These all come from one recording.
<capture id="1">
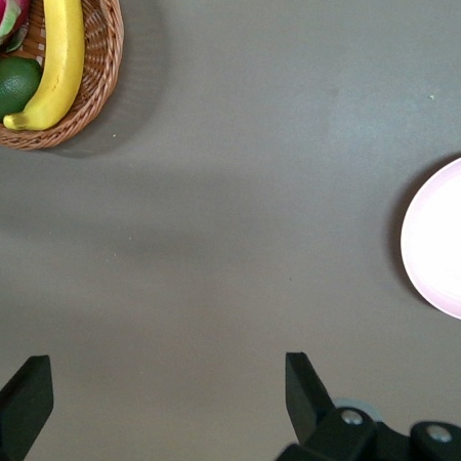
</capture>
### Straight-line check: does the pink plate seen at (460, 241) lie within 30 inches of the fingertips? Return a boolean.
True

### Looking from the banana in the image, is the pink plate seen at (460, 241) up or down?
Down.

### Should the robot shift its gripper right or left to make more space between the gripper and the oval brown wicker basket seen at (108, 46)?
Right.

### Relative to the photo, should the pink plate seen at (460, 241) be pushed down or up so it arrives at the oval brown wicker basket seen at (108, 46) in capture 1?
Up.

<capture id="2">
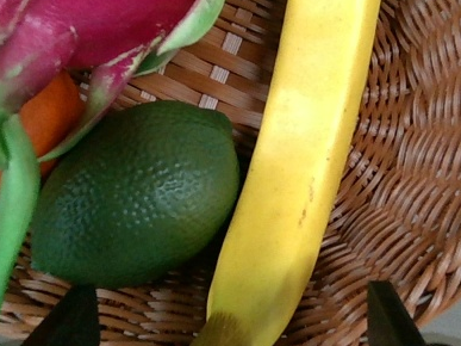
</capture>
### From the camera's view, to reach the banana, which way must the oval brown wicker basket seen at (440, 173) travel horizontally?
Left.

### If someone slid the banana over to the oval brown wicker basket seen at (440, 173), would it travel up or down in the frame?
Up.

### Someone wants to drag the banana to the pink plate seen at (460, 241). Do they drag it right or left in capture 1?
Right.

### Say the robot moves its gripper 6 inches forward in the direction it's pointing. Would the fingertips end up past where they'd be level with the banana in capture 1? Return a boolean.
False

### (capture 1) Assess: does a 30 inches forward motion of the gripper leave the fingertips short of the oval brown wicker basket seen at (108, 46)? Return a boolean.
False

